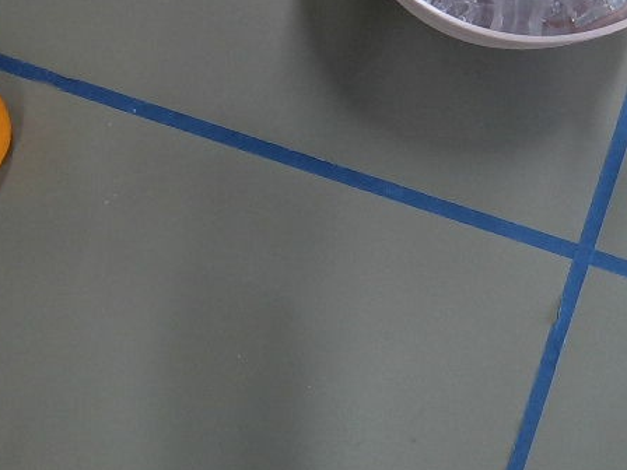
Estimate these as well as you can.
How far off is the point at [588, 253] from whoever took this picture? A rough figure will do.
Estimated at 0.39 m.
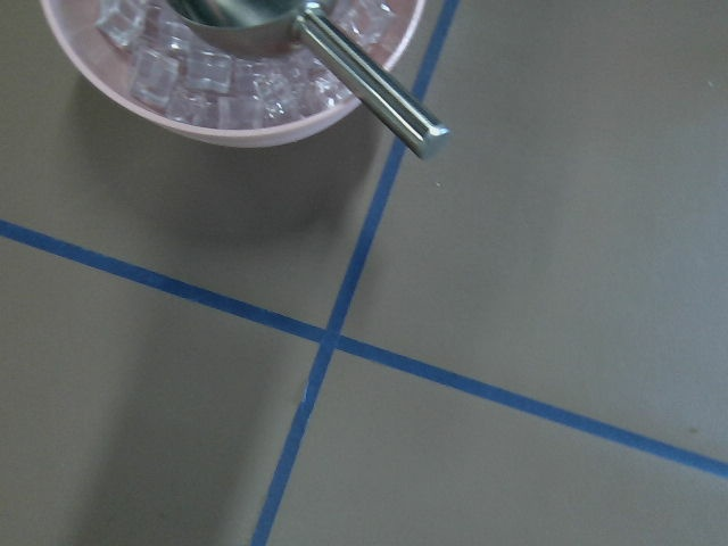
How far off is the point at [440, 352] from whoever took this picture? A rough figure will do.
Estimated at 0.35 m.
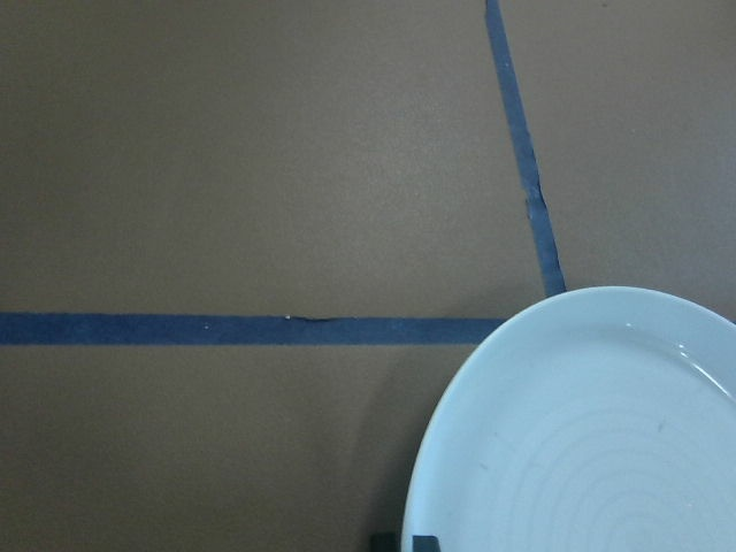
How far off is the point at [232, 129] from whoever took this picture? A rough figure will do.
Estimated at 0.20 m.
